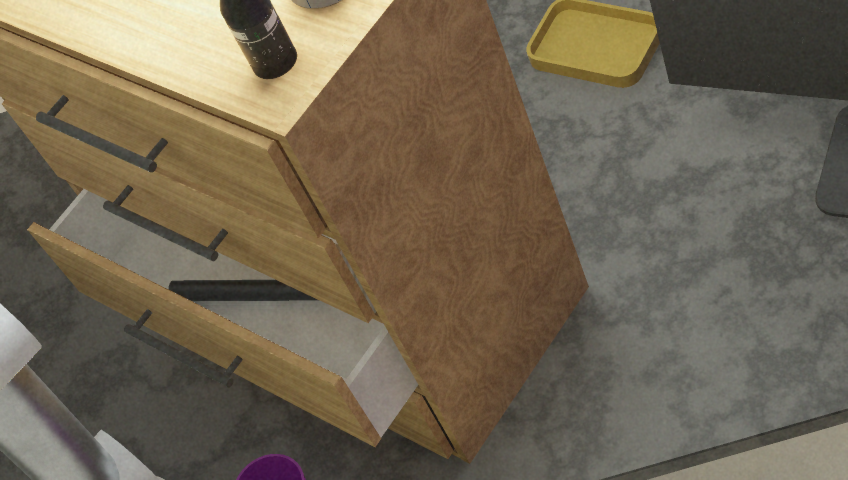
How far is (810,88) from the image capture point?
1795 millimetres

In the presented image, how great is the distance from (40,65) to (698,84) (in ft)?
2.60

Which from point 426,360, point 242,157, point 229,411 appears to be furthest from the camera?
point 229,411

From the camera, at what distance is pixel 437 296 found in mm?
1608

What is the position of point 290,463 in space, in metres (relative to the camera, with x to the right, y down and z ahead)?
(-0.154, 0.258, 1.777)

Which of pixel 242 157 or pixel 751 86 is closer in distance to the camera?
pixel 242 157

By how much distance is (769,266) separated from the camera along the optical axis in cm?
183.8

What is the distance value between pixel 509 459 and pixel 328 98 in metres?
0.61

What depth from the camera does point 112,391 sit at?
200.9cm

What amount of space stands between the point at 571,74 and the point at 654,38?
12.1 centimetres

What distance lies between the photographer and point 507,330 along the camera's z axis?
5.776ft

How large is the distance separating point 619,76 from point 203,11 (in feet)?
2.51

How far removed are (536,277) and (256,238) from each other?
1.237 ft

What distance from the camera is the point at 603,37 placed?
6.942 ft

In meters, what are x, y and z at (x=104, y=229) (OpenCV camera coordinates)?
(-0.391, -0.013, 1.880)

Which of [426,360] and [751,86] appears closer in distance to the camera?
[426,360]

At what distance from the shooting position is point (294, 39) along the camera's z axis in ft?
4.52

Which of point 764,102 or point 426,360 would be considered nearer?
point 426,360

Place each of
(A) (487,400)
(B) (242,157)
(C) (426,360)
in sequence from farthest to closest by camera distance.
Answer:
(A) (487,400), (C) (426,360), (B) (242,157)

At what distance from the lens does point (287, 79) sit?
4.433 ft

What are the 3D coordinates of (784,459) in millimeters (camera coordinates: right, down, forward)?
(597, 363, 2547)

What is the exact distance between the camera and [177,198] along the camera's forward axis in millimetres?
1595

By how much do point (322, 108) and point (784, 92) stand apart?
70.4 centimetres
